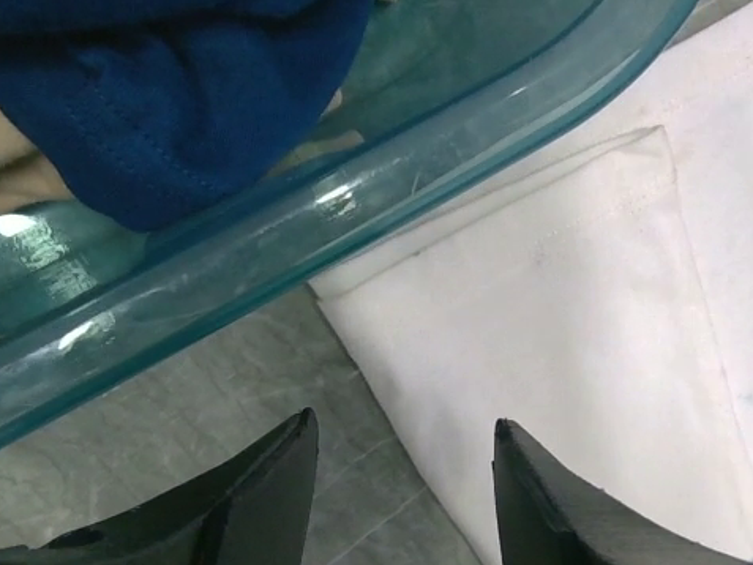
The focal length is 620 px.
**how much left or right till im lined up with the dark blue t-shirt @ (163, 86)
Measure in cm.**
4.2 left

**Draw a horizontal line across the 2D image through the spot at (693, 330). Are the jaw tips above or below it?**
below

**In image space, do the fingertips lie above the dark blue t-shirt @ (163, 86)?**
no

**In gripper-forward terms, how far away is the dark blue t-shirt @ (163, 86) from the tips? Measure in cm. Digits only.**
2.5

